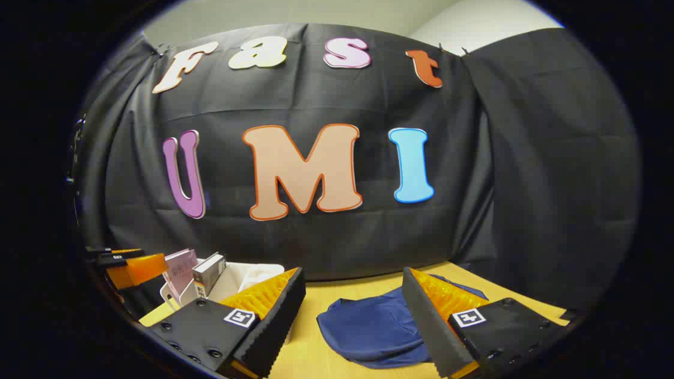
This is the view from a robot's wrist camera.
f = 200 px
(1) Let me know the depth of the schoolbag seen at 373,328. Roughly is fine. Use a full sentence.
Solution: The depth at the schoolbag seen at 373,328 is 31 centimeters.
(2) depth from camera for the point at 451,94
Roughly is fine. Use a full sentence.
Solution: The point at 451,94 appears at a camera distance of 67 centimeters.
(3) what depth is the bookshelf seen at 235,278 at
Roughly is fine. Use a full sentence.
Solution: From the viewpoint of this photo, the bookshelf seen at 235,278 is 45 centimeters away.
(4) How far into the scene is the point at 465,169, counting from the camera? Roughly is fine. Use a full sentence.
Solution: The depth at the point at 465,169 is 67 centimeters.
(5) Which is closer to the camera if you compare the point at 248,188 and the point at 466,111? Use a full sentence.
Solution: The nearer to the camera, of the point at 248,188 and the point at 466,111, is the point at 248,188.
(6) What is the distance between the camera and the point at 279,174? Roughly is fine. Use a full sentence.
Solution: From where the picture was taken, the point at 279,174 is about 55 centimeters away.
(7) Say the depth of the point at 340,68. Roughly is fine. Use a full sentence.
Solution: From the lens, the point at 340,68 is about 56 centimeters away.
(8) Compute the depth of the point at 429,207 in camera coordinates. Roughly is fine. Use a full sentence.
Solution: The point at 429,207 sits 66 centimeters from the camera.
